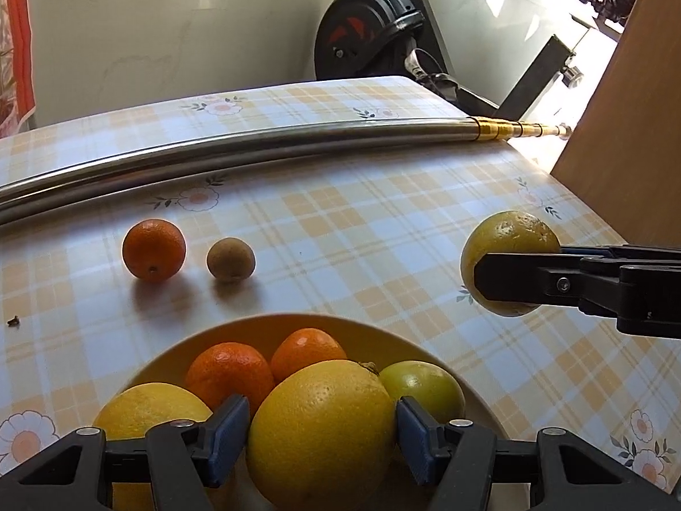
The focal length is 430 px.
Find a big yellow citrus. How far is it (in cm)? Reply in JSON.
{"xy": [323, 437], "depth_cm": 11.7}
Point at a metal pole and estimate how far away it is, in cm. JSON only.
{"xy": [214, 162], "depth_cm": 31.4}
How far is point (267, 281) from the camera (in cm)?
26.3
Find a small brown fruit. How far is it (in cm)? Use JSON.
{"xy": [231, 259], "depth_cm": 24.4}
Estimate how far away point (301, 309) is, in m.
0.25
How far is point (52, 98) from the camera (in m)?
1.02
